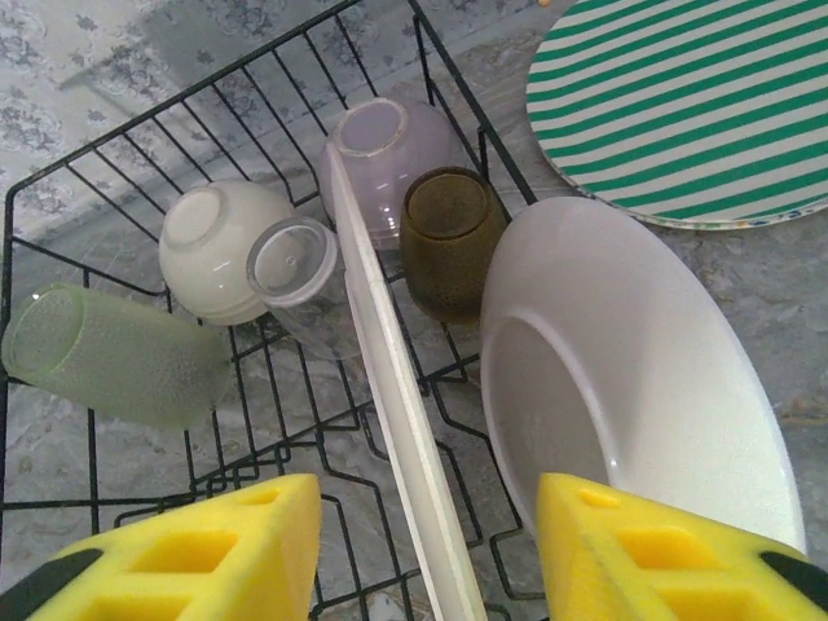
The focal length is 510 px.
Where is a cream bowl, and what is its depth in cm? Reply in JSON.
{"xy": [221, 247], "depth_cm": 34.6}
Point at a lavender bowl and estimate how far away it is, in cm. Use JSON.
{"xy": [390, 148], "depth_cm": 32.1}
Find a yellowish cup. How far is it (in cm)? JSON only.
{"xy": [105, 356], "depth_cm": 28.5}
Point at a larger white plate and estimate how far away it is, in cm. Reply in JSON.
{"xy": [647, 375], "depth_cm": 15.1}
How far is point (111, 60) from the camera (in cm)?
42.2
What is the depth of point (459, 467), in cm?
32.1
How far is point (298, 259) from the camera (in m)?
0.29
